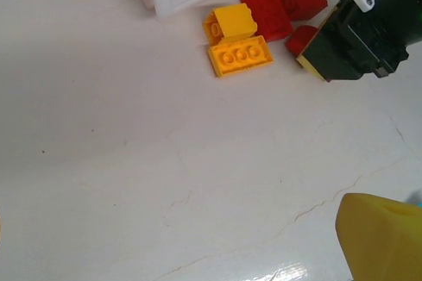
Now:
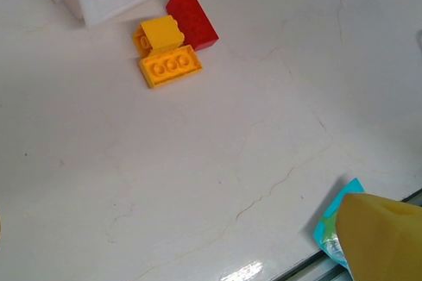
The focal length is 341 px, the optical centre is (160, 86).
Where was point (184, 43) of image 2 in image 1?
[256, 33]
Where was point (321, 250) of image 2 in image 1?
hidden
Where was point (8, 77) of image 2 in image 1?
[82, 57]
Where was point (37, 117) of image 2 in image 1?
[106, 98]
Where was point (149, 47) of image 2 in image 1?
[220, 35]
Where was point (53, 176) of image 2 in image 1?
[117, 155]
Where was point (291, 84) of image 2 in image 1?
[367, 87]
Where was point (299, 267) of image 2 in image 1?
out of view
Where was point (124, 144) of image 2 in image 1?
[186, 132]
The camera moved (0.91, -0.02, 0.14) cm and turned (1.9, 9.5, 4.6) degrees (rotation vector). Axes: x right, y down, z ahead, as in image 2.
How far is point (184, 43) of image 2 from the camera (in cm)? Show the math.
In image 1: (256, 33)
Lens distortion: small
Without the rotation = (256, 33) rotated by (-1.9, -9.5, -4.6) degrees = (193, 41)
Shift in x = 193 - 184 = 9 px, too small to triangulate
Estimated depth ~ 37.5 cm
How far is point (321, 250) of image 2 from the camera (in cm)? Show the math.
In image 1: hidden, so can't triangulate
Estimated depth ~ 35.1 cm
